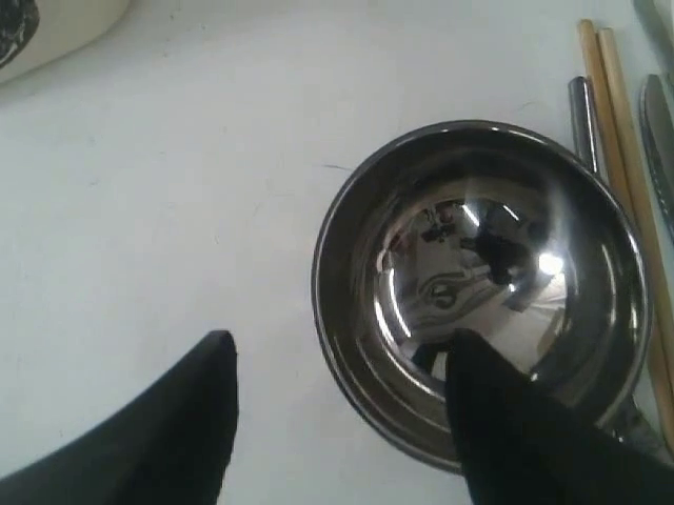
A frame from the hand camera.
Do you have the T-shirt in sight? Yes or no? No.
Give a pixel on a steel bowl, and its distance along the optical axis in inches. [479, 274], 7.7 in
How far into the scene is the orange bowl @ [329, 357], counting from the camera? I can't answer that: there isn't an orange bowl in the photo.
Point to the table, then give the depth in inches. [159, 189], 9.4 in
